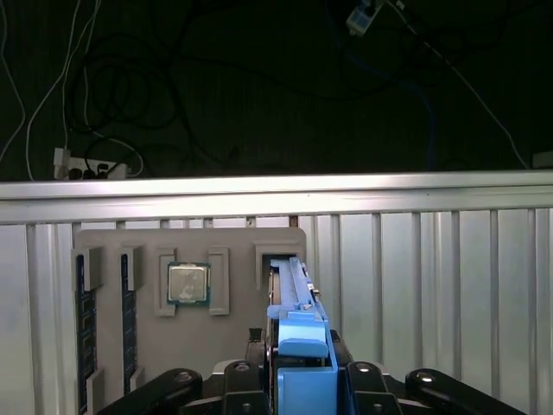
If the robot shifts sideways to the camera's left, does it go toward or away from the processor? toward
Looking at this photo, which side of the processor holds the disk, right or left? right
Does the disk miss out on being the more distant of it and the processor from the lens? yes
